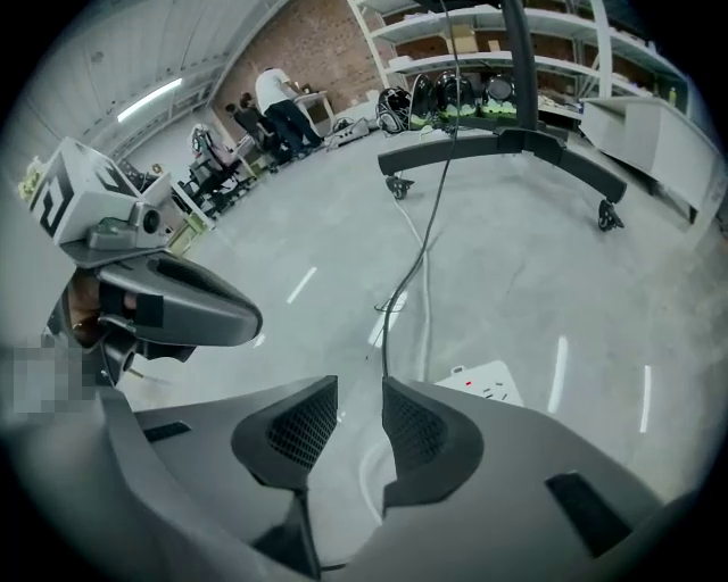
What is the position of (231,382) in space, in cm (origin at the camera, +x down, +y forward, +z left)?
(17.4, 27.2, 25.8)

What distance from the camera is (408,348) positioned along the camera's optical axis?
205 mm

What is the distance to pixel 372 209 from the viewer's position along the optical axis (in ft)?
1.35

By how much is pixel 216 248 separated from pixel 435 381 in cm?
125.0

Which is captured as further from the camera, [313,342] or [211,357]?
[211,357]

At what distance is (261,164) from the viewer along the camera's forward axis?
3.10 metres

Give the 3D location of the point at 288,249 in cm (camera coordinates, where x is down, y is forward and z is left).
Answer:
(-12.6, 45.3, 20.5)

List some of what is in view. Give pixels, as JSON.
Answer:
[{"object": "black wheeled screen stand", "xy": [513, 141]}]

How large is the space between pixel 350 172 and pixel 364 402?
831 mm

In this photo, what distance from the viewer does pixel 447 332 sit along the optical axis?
19.8 cm

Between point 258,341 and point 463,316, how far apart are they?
1.155 feet

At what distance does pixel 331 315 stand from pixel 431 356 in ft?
0.53

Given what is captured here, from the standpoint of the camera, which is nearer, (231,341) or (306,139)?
(231,341)

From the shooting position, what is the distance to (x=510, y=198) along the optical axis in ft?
0.92

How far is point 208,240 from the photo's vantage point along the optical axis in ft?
3.89

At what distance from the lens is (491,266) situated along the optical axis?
221 mm

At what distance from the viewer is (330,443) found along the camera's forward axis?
0.556 ft

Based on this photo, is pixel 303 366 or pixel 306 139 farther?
pixel 306 139
